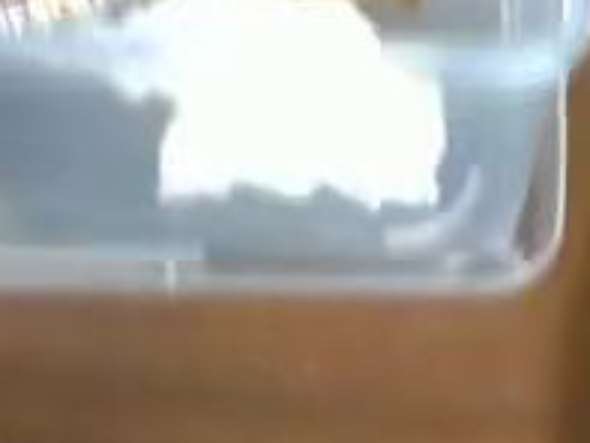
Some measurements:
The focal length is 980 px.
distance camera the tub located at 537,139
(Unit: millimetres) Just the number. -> 305
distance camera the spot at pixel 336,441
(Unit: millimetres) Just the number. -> 269
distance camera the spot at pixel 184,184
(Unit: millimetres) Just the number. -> 312
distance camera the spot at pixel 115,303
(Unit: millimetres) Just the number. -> 302
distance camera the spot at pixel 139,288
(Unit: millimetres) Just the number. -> 303
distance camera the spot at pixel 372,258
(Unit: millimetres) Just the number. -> 297
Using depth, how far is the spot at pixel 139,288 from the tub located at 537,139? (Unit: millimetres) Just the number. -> 131
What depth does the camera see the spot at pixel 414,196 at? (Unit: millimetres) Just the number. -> 286
